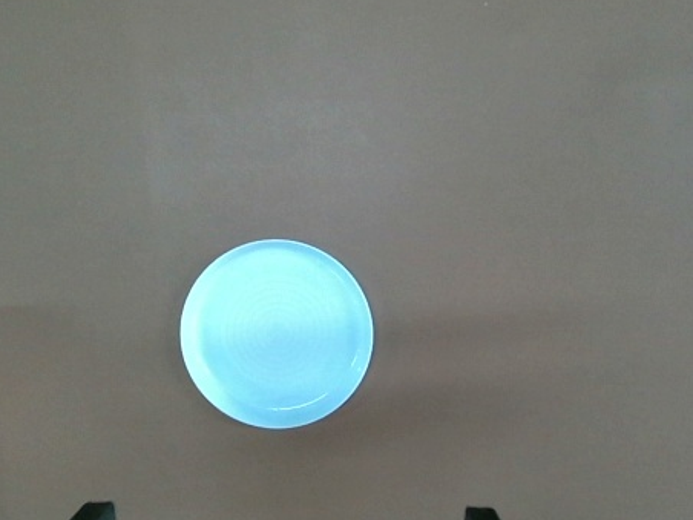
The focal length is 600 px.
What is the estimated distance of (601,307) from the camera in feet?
1.954

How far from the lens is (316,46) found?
0.569 meters

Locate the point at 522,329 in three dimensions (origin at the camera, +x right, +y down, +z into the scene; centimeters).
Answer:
(17.5, 7.0, 59.3)

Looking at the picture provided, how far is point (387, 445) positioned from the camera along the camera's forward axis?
1.951 ft

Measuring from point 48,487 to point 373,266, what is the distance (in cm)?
40.1

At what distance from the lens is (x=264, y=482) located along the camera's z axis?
592 millimetres

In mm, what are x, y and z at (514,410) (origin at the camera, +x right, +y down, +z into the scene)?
(171, 154, 598)

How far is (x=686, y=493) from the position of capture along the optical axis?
0.611 m

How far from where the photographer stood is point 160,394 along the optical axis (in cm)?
58.2

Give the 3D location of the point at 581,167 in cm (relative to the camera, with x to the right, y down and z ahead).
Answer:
(22.8, -8.8, 58.6)

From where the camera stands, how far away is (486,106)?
0.579 meters

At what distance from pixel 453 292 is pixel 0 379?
459mm

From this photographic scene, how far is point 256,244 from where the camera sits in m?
0.560

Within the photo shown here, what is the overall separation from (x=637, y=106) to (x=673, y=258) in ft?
0.503

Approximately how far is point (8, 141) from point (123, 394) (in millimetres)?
266

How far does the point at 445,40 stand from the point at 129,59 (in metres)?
0.296

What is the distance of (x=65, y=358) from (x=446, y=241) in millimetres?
394

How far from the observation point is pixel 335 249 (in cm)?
58.0
